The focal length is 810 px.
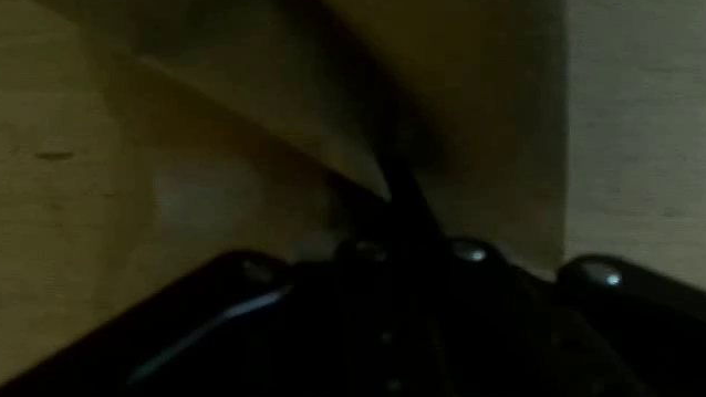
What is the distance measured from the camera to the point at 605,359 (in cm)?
10.3

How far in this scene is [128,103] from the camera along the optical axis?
170 millimetres

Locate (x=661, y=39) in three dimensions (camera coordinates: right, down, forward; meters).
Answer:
(0.062, -0.033, 0.176)

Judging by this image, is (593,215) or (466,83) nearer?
(466,83)

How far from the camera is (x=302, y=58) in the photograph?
0.154m

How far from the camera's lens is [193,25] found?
155 millimetres

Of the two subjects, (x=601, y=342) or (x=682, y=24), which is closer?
(x=601, y=342)

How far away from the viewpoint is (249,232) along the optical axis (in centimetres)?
17.7

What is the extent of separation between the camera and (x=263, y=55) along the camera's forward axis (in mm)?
155

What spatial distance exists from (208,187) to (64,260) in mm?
37

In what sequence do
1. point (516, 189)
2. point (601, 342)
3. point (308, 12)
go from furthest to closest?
point (516, 189) → point (308, 12) → point (601, 342)

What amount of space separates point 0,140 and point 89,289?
3.9 centimetres

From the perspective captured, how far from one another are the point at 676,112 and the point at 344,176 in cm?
7.0

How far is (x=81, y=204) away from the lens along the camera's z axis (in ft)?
0.568

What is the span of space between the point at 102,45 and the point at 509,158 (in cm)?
8.8

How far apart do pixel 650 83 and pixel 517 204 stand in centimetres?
3.7

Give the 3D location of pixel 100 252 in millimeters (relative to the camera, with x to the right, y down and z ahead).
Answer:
(-56, 12, 175)

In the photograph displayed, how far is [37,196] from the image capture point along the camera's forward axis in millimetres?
172

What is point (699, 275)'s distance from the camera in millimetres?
186

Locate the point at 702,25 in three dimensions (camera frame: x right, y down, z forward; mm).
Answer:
(70, -36, 176)

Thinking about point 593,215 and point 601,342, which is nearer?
point 601,342

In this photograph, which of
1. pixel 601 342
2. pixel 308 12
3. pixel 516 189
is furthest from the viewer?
pixel 516 189

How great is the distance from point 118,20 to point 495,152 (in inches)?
3.17
